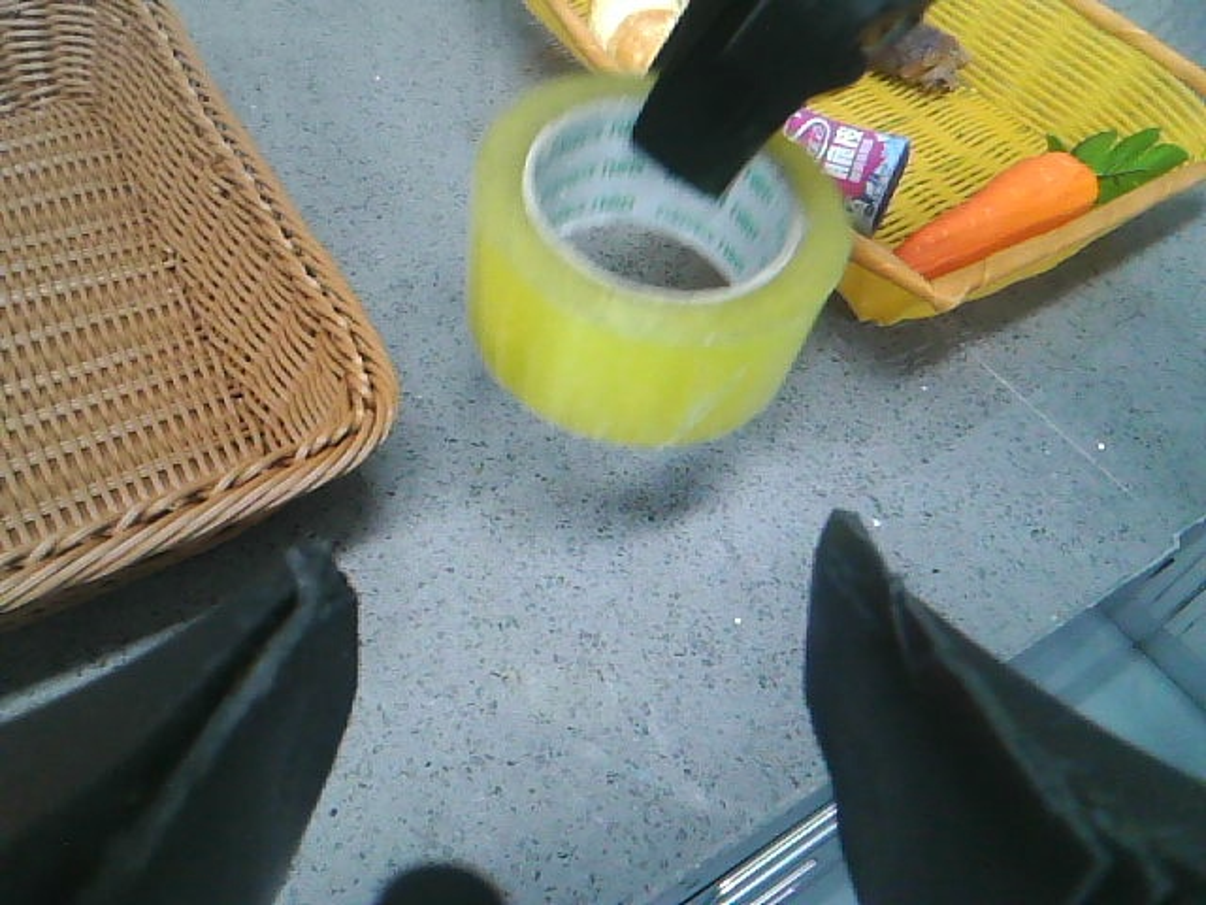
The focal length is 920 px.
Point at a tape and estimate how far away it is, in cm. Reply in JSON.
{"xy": [622, 359], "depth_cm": 24.0}
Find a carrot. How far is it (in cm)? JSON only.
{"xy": [1044, 189], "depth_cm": 44.5}
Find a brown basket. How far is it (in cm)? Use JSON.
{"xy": [195, 366], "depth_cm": 35.5}
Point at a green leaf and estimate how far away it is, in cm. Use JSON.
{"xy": [1090, 151], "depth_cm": 47.2}
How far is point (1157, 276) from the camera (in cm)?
48.3
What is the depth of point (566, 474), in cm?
35.8
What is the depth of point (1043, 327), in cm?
44.6
